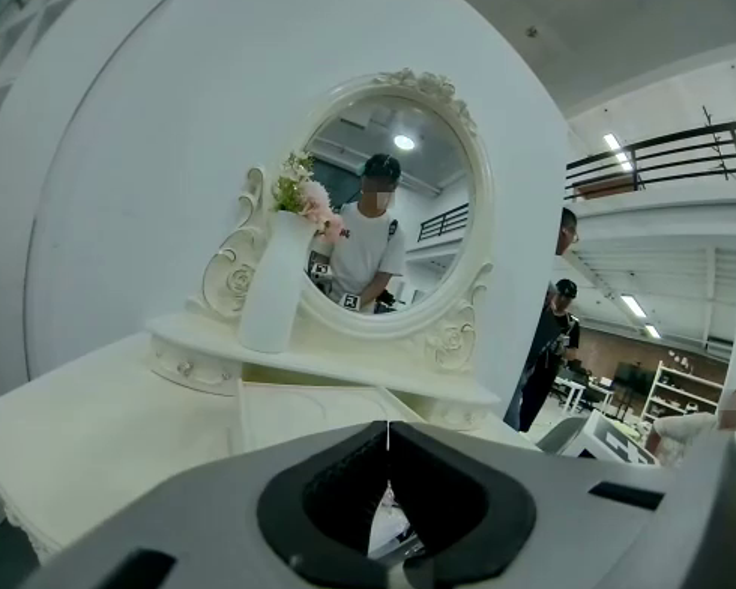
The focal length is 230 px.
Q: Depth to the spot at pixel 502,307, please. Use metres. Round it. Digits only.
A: 0.61
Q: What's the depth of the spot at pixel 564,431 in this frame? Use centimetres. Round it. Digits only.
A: 58
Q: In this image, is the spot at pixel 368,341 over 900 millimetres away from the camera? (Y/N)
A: N
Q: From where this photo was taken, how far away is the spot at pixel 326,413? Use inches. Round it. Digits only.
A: 11
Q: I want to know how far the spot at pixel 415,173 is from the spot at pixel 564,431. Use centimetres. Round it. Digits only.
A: 102
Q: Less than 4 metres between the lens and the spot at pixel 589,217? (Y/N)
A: Y
